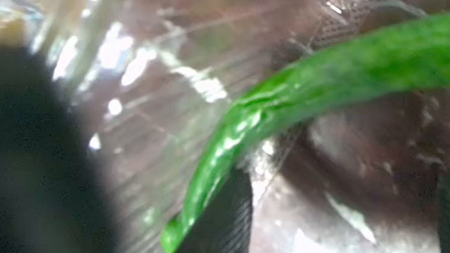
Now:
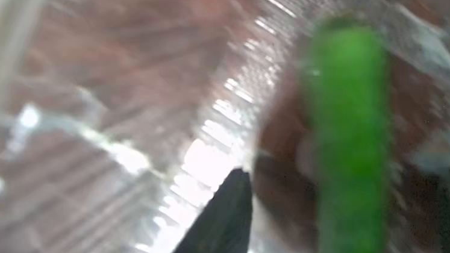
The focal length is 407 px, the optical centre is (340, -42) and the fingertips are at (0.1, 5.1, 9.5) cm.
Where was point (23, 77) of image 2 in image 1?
[122, 6]
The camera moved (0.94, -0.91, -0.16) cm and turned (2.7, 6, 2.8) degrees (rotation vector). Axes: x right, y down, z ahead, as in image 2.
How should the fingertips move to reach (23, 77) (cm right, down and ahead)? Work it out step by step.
Match in image 1: (122, 6)
Lens distortion: small, but non-square pixels can throw off triangulation
Depth ≈ 10.8 cm
Right of the camera ≈ -8.5 cm
Down from the camera ≈ 3.0 cm
Offset = (right, down, depth) - fingertips = (-8.5, 3.0, 10.8) - (0.1, 5.1, 9.5) = (-8.6, -2.1, 1.3) cm
Between the fingers? no
